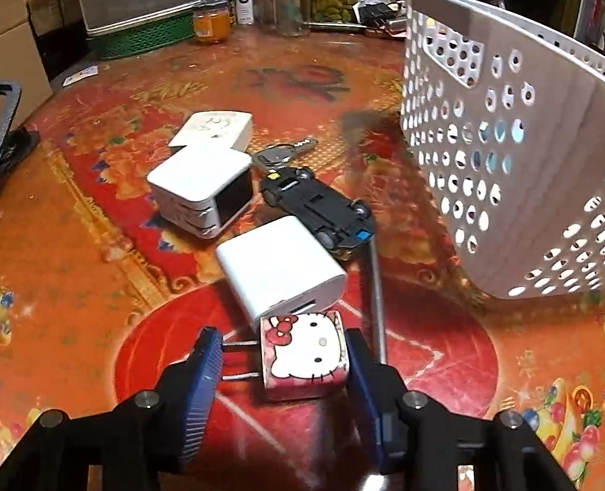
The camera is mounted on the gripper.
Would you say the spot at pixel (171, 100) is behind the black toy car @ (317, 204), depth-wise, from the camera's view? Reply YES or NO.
YES
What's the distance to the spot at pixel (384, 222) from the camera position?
around 20.0 centimeters
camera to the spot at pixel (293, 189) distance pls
around 17.8 centimeters
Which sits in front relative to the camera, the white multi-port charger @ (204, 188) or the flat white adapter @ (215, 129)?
the white multi-port charger
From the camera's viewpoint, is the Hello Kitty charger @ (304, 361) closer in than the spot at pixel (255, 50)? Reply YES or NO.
YES
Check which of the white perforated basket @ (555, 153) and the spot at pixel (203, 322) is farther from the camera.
the spot at pixel (203, 322)
